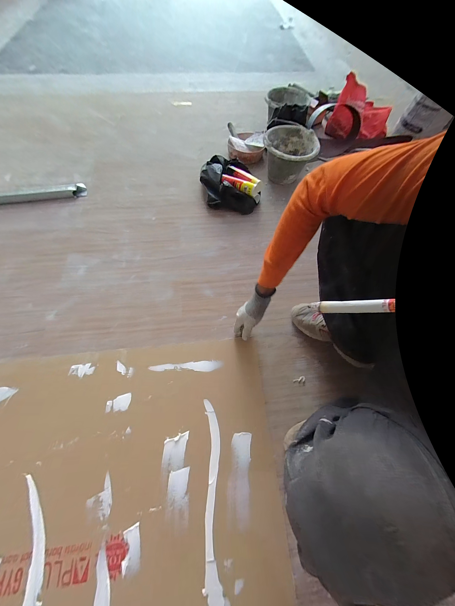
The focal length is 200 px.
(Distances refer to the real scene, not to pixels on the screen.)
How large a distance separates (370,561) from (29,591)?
75.8 centimetres

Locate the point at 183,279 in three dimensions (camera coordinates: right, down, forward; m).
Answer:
(-0.172, -0.095, 0.787)

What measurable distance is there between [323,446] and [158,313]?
643mm

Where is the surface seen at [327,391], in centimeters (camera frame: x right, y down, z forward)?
(31.8, 28.2, 63.6)

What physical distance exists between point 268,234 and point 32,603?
122.1cm

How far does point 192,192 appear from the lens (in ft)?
3.29

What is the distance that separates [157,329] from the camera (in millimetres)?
707

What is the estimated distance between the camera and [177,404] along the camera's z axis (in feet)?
1.97

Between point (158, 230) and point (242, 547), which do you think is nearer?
point (242, 547)

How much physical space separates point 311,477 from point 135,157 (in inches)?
57.13

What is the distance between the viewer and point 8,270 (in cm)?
77.8

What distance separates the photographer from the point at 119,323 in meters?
0.71

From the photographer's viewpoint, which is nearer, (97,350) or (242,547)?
(242,547)

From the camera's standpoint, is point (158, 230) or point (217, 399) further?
point (158, 230)

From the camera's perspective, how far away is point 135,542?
0.48 meters

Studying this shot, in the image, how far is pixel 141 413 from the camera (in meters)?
0.59

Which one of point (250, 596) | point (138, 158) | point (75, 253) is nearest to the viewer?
point (250, 596)

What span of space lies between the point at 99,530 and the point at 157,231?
0.96 metres

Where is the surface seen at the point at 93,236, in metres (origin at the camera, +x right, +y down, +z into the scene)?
(-0.583, -0.289, 0.870)

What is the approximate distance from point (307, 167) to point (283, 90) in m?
0.47

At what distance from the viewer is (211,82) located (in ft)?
5.85

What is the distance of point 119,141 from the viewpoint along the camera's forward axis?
117.0 centimetres

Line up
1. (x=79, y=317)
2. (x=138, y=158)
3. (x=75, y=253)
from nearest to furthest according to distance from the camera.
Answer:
(x=79, y=317) → (x=75, y=253) → (x=138, y=158)
